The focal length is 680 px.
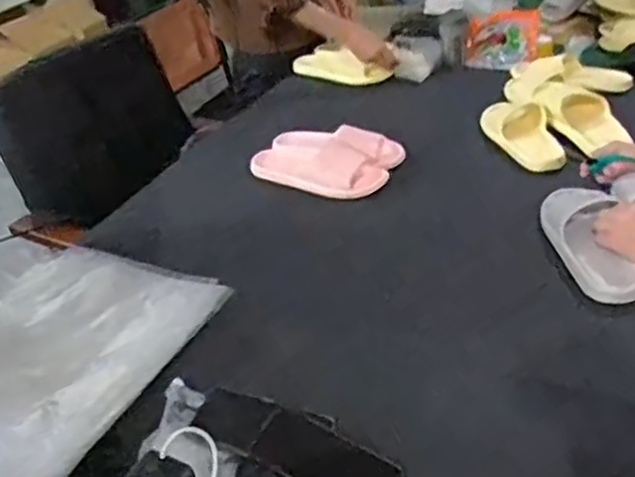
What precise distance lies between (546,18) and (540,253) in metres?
1.423

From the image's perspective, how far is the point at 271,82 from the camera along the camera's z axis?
1829mm

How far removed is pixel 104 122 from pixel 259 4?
1.636ft

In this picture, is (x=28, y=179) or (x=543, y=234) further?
(x=28, y=179)

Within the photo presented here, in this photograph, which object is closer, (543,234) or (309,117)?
(543,234)

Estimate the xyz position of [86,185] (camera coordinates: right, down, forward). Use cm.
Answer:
(-54.2, -12.5, 159.0)

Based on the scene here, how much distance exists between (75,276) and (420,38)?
1143mm

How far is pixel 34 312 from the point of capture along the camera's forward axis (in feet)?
3.249

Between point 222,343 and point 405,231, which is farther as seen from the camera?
point 405,231

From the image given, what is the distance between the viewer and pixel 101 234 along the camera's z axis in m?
1.320

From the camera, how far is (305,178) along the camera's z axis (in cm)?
129.5

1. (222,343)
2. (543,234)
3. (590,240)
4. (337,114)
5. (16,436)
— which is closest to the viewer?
(16,436)

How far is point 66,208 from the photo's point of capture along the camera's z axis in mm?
1587

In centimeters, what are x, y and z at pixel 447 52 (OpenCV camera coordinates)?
(34.0, -48.6, 176.8)

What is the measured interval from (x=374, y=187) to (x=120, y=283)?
0.493m

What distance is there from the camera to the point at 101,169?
63.02 inches

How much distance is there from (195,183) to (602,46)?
1.444 meters

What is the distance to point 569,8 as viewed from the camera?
2206mm

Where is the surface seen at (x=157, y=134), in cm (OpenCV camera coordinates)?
(-40.2, -26.0, 169.9)

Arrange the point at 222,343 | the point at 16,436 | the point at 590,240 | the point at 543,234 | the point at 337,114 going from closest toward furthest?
the point at 16,436
the point at 222,343
the point at 590,240
the point at 543,234
the point at 337,114

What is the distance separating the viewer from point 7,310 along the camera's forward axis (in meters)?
1.002

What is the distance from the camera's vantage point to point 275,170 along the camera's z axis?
4.367ft

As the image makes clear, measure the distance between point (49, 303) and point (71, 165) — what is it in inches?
25.61
